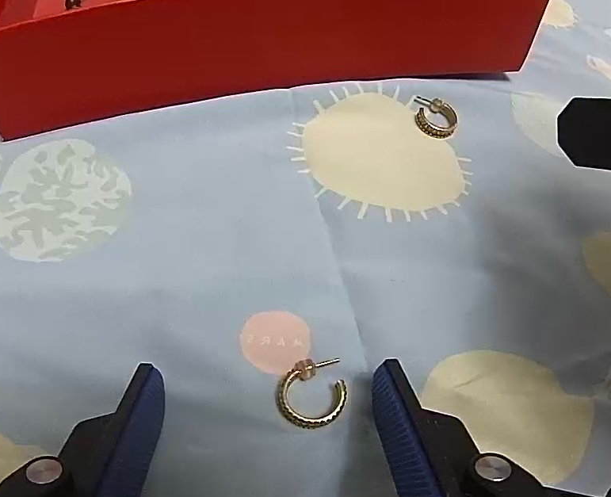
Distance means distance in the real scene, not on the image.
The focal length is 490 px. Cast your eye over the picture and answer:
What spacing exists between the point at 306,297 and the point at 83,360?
66 millimetres

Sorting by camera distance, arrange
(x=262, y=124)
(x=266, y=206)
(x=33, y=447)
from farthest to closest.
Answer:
(x=262, y=124), (x=266, y=206), (x=33, y=447)

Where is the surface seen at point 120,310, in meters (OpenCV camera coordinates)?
(-0.053, 0.018, 0.133)

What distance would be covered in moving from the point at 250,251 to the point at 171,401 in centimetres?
5.2

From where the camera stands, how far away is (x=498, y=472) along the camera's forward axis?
0.08 m

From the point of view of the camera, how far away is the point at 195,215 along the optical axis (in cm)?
15.5

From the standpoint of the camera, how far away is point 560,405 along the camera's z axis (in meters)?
0.13

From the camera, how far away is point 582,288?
15.7 cm

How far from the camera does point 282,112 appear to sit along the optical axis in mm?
185

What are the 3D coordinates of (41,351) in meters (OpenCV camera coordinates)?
(-0.074, 0.029, 0.122)

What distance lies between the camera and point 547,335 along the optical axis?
0.14 metres

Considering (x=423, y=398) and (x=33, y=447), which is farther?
(x=423, y=398)

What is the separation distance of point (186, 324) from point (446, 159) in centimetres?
11.6

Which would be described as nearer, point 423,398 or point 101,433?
point 101,433

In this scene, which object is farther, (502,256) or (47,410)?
(502,256)

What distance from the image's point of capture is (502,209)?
0.17 metres

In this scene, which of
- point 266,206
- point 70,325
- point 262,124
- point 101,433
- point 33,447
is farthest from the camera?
point 262,124

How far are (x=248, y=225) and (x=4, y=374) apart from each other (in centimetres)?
8.8

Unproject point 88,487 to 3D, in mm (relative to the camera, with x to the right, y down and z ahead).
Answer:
(-37, 41, 72)

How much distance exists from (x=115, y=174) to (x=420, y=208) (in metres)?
0.11

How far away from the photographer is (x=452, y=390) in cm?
13.0

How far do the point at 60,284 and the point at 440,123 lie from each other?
157 millimetres

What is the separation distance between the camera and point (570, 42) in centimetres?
26.3
